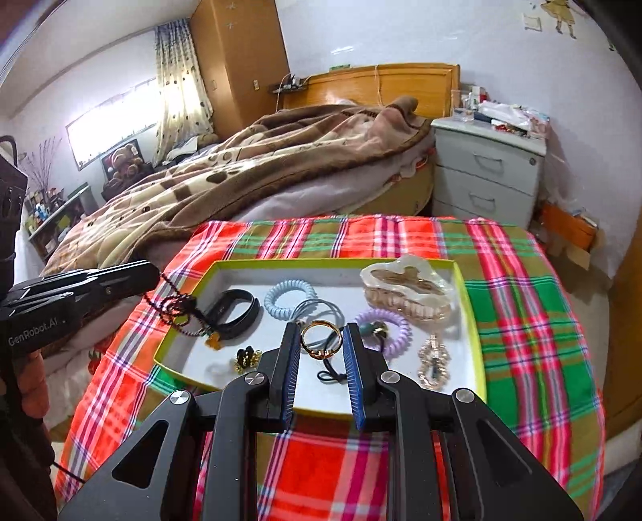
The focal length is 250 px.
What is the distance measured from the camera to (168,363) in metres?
0.20

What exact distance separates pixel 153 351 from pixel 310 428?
7.96 inches

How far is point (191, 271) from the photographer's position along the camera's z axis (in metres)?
0.33

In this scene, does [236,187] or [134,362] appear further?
[236,187]

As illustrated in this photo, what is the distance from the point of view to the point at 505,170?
55.8cm

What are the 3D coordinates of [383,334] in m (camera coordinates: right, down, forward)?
(0.054, 0.055, 0.197)

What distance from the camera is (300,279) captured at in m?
0.28

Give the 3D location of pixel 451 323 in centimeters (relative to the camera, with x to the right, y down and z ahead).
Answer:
(12.3, 5.1, 20.4)

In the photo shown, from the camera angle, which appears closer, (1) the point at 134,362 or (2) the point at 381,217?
(1) the point at 134,362

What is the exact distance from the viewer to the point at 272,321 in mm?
243

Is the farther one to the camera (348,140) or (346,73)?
(346,73)

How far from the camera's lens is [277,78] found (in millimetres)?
1579

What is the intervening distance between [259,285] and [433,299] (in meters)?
0.19

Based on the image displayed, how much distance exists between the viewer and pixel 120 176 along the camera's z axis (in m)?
1.51

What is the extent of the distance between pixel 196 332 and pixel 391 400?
23.6 cm

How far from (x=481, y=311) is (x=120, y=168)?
8.154ft

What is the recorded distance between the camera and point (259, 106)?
5.383ft
